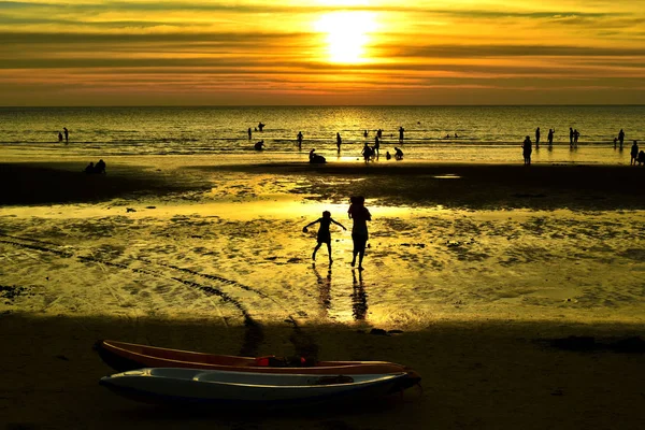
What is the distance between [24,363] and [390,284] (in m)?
8.45

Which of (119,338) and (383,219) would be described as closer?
(119,338)

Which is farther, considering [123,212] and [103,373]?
[123,212]

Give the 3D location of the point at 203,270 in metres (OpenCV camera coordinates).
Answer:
(-2.98, 1.39, 19.11)

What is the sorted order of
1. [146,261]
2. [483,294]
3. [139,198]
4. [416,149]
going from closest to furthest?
[483,294]
[146,261]
[139,198]
[416,149]

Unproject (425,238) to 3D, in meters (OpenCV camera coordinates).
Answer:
(3.19, 0.72, 23.67)

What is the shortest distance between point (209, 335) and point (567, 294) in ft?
26.1

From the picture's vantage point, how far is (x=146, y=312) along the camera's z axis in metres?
15.2

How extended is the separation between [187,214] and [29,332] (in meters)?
15.9

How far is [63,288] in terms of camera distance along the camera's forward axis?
1722cm

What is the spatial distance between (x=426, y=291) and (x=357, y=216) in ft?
10.3

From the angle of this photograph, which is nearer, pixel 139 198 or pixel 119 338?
pixel 119 338

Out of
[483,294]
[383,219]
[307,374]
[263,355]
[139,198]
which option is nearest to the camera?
[307,374]

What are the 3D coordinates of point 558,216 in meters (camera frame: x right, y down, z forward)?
(8.78, 0.06, 28.38)

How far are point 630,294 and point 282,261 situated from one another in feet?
28.2

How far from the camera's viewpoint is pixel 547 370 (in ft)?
37.4

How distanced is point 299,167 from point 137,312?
128ft

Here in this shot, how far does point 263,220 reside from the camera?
1085 inches

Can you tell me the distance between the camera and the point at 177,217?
28438 mm

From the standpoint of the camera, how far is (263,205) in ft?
105

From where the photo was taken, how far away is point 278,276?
18.4 m

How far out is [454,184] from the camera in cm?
4034

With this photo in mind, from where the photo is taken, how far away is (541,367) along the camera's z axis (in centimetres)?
1155
